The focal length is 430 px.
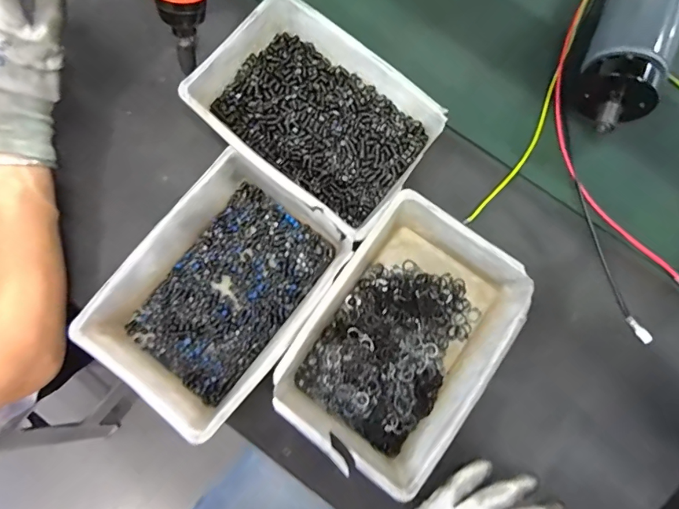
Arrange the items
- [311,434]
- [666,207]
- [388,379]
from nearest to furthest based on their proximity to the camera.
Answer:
[311,434] < [388,379] < [666,207]

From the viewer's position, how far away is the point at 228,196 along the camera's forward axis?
400 mm

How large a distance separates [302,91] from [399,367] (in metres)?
0.274

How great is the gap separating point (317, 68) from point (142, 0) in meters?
0.204

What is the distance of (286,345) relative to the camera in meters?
0.342

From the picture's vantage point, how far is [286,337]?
346 millimetres

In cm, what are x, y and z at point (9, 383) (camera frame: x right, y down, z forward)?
(-26.5, 10.3, 34.5)

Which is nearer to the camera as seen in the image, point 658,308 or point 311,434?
point 311,434

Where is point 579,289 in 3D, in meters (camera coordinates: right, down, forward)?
(0.224, 0.033, 0.403)

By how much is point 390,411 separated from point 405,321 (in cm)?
7.8

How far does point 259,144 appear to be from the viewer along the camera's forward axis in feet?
1.332

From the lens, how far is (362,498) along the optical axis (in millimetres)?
370

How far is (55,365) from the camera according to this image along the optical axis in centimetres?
38.0

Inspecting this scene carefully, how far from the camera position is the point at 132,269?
1.166 ft

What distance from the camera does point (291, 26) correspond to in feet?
1.381

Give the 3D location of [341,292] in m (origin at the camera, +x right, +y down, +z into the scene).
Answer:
(0.002, 0.031, 0.354)

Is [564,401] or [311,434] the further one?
[564,401]

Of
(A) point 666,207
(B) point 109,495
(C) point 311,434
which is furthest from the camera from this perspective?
(B) point 109,495

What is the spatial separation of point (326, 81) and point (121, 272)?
0.254 metres

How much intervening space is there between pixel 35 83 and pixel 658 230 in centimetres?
57.8

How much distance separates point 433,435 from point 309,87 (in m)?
0.332

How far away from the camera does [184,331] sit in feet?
1.261

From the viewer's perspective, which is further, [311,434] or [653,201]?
[653,201]
